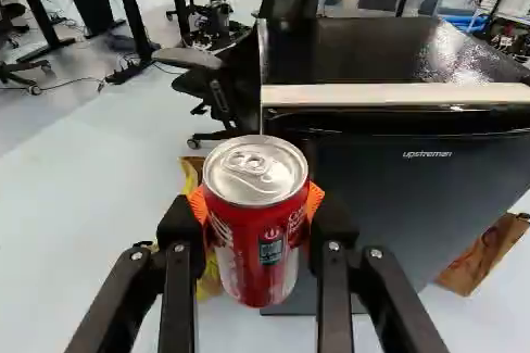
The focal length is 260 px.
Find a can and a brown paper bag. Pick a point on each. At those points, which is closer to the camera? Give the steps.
Can: pixel (254, 174), depth ~ 13.7 cm
Brown paper bag: pixel (465, 274), depth ~ 87.5 cm
Comparison: 13.7 < 87.5
Answer: can
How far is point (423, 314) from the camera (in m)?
0.096
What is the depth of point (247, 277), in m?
0.156
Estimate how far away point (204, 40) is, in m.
2.341
